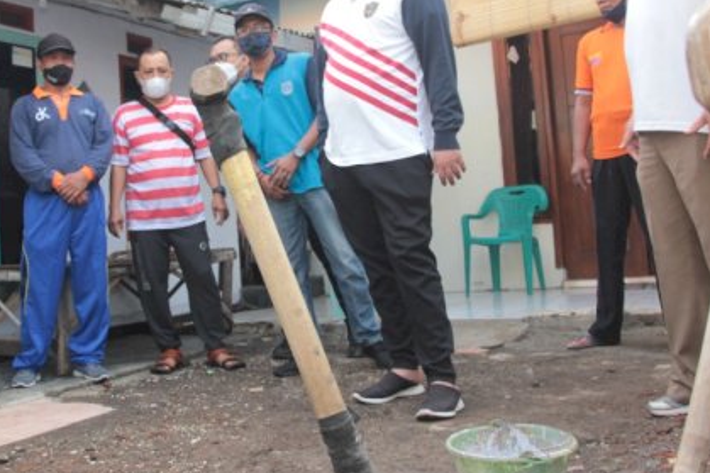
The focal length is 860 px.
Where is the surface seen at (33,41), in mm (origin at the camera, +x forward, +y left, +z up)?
(6577, 2554, 1547)

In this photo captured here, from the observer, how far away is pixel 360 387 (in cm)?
447

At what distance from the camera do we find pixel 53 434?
12.6 feet

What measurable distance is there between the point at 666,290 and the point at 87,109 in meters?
3.71

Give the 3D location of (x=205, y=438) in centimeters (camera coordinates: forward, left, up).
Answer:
(367, 64, -86)

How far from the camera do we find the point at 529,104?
8.58 m

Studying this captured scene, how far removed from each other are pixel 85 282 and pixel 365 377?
74.5 inches

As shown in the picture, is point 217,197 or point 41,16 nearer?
point 217,197

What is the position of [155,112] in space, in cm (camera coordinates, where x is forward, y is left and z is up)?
(551, 131, 81)

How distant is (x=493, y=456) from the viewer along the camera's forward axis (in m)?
2.27

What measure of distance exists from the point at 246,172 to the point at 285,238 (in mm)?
3657

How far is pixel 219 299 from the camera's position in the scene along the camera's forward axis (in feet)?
18.2

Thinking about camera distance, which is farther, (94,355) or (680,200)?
(94,355)

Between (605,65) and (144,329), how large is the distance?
4.58 meters

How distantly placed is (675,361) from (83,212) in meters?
3.53

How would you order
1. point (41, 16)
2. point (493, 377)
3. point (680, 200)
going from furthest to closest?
point (41, 16) > point (493, 377) > point (680, 200)

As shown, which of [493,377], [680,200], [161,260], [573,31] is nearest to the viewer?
[680,200]

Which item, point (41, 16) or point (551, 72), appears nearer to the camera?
point (41, 16)

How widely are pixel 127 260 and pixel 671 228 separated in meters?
4.12

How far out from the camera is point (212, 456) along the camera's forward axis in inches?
133

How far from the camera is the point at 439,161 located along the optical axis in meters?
3.58

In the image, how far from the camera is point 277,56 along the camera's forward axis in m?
5.21

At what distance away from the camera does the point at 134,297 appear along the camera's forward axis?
7.38 m
